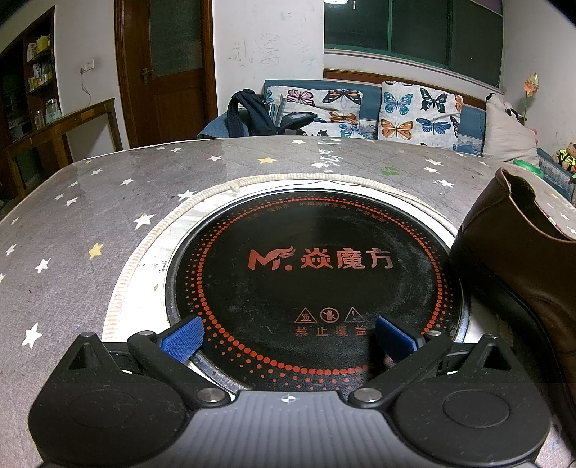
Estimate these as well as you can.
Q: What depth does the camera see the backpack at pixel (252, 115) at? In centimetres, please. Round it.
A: 105
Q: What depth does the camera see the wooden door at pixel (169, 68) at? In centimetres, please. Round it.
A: 174
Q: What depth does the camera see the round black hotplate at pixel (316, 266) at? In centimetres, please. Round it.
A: 20
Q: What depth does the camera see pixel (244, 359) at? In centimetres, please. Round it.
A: 14
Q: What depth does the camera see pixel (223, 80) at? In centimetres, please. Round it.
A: 164
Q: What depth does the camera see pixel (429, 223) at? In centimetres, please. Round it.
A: 25
